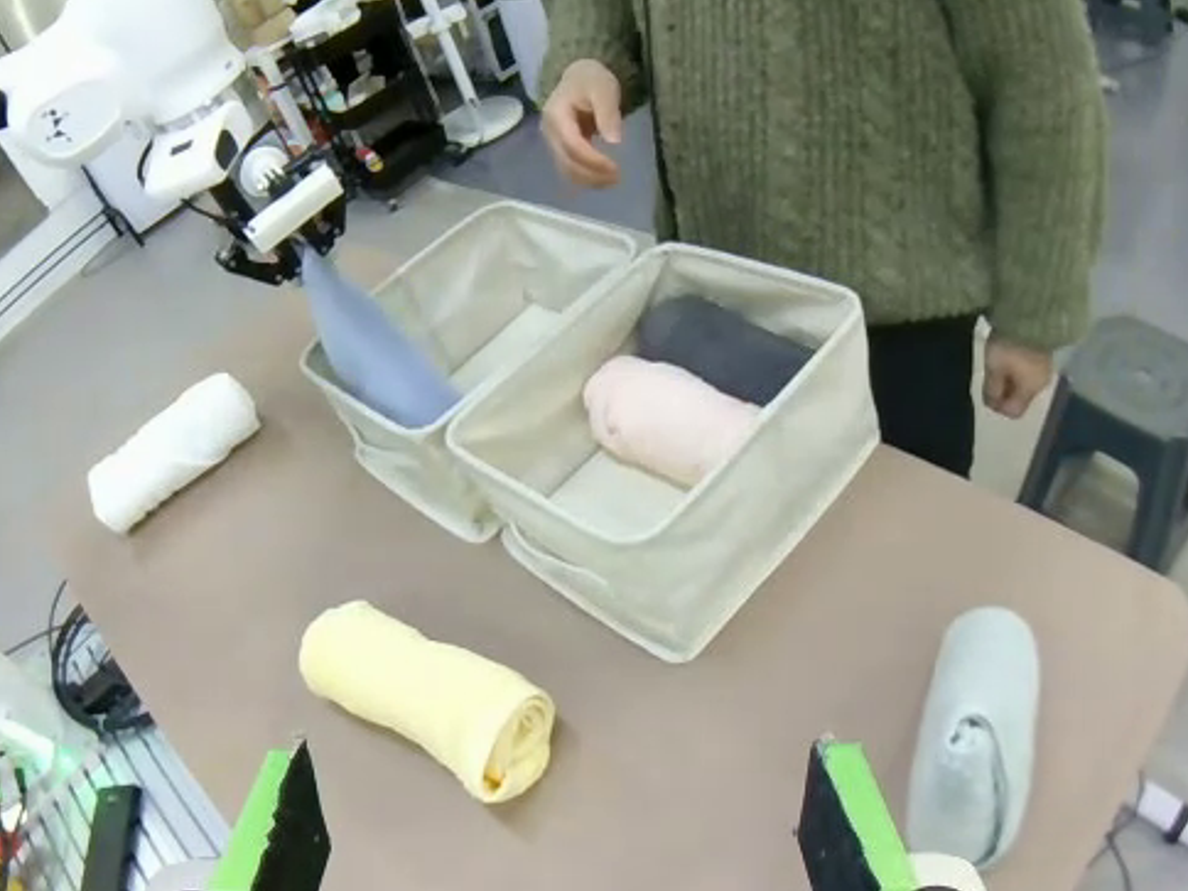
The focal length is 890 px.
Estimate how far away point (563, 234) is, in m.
0.845
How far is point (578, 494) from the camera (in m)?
0.783
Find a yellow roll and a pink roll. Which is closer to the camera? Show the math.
Yellow roll: at (479, 717), depth: about 57.7 cm
Pink roll: at (659, 418), depth: about 70.1 cm
Comparison: 57.7 < 70.1
Closer: yellow roll
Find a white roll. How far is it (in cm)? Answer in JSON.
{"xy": [212, 418], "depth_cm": 95.0}
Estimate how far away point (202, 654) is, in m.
0.814
